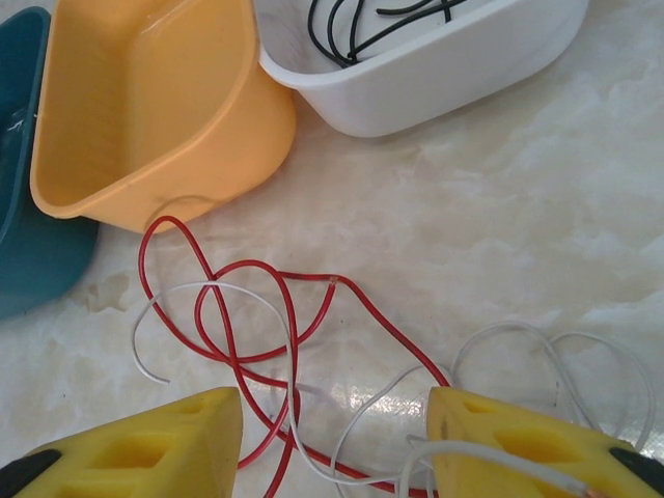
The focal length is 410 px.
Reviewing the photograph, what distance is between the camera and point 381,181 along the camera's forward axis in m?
0.22

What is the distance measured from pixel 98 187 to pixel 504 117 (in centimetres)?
25.4

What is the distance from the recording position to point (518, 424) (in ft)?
0.23

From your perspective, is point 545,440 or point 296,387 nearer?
point 545,440

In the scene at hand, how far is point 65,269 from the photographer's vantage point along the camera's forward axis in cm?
27.3

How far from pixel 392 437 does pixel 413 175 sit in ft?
0.42

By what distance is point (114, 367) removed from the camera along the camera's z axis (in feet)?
0.83

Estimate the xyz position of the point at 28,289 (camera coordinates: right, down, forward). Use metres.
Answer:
(-0.198, 0.024, 0.263)

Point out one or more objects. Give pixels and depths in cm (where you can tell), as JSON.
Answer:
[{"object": "pale marble tabletop", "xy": [520, 228], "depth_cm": 18.3}, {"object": "orange oval plastic tray", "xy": [208, 157], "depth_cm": 19.7}, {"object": "thin black cable", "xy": [400, 24]}, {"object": "thin pale white cable", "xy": [208, 283]}, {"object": "white oval plastic tray", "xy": [416, 105], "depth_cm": 19.5}]

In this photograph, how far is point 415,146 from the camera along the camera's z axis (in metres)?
0.22

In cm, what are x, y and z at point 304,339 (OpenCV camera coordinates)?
(-1.3, 4.1, 19.4)

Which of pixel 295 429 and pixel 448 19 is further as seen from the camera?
pixel 448 19

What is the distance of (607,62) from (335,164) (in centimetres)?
14.1

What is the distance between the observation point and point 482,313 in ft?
0.58

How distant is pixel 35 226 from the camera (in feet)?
0.81

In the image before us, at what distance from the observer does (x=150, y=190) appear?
0.21 meters

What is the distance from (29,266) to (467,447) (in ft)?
0.91
